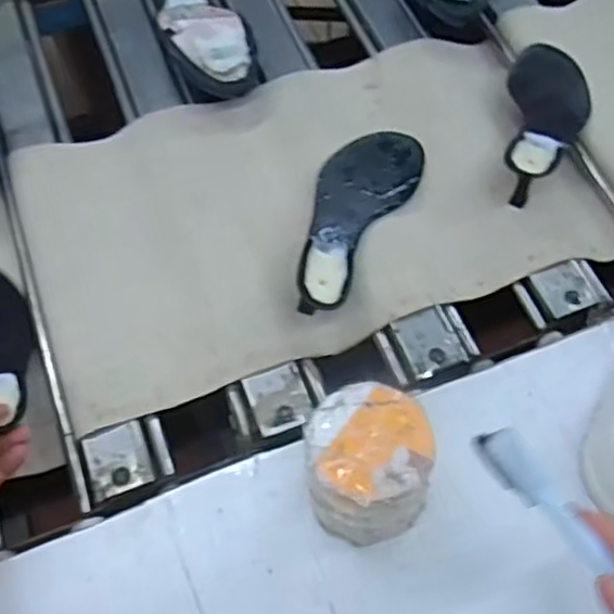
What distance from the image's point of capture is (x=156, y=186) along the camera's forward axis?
68.2cm

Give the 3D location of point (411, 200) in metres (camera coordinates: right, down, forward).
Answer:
(0.096, -0.098, 0.663)

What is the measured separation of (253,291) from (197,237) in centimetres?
7.7

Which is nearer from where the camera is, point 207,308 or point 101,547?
point 101,547

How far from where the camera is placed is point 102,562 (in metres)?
0.475

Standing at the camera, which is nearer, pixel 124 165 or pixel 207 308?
pixel 207 308

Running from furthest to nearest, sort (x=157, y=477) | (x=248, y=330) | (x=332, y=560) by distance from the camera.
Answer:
1. (x=248, y=330)
2. (x=157, y=477)
3. (x=332, y=560)

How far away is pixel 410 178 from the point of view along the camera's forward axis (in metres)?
0.676

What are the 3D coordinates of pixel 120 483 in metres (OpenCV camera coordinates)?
(-0.140, 0.133, 0.541)

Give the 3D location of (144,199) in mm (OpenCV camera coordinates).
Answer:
(-150, -99, 675)

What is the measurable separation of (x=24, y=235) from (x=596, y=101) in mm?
564

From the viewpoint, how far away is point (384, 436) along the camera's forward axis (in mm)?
427

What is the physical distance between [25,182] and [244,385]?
1.003 ft

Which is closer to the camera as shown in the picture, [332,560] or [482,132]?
[332,560]

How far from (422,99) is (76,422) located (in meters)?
0.461

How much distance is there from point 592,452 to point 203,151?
1.449ft

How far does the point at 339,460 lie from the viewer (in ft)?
1.380

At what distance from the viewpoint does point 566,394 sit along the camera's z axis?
0.529 m

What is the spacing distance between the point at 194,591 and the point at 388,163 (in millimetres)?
414

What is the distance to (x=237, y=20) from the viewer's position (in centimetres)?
71.9

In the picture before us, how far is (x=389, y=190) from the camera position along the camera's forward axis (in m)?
0.660

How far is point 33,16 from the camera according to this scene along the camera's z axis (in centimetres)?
81.8

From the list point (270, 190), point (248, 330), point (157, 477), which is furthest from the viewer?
point (270, 190)
